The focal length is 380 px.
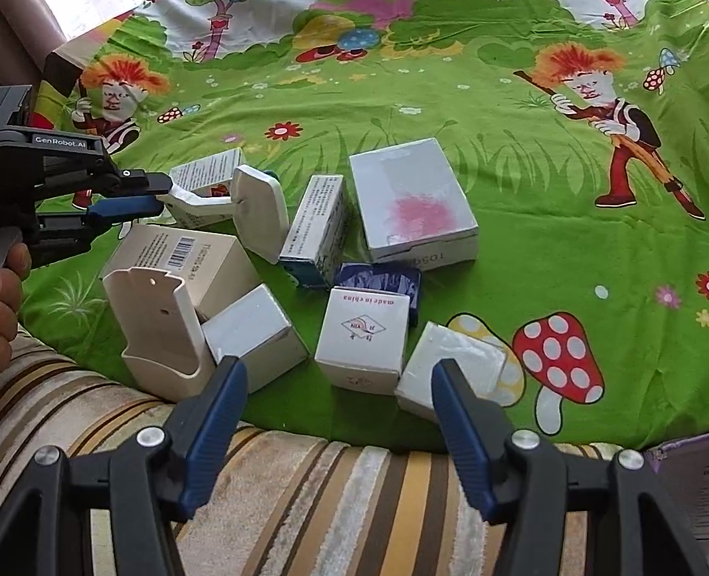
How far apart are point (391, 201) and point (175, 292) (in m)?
0.136

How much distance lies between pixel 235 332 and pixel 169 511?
0.135 meters

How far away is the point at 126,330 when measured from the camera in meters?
0.203

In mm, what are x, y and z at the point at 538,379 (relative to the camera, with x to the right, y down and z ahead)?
(103, 52, 192)

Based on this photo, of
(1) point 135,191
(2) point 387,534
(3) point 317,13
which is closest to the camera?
(2) point 387,534

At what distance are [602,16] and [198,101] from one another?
565 mm

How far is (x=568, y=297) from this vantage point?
0.213 metres

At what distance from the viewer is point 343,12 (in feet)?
1.424

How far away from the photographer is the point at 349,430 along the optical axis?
19.7cm

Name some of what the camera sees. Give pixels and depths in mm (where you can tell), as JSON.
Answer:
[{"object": "green cartoon cloth", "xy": [583, 225], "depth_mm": 236}, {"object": "white plastic holder", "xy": [162, 330], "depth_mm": 204}, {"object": "white plastic bracket", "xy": [204, 205], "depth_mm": 257}, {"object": "dark blue packet", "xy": [385, 284]}, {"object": "striped towel", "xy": [310, 529], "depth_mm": 119}, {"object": "barcoded box", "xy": [177, 262], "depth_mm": 212}]

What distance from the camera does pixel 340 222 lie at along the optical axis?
251 millimetres

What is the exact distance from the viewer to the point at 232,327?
0.195 m

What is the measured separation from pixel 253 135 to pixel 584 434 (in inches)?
14.92

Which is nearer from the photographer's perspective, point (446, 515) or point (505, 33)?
point (446, 515)

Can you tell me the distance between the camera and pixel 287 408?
209 mm

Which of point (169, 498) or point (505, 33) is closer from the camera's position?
point (169, 498)

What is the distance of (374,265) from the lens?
22.3cm

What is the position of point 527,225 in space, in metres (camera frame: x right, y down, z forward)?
(0.121, -0.042, 0.245)
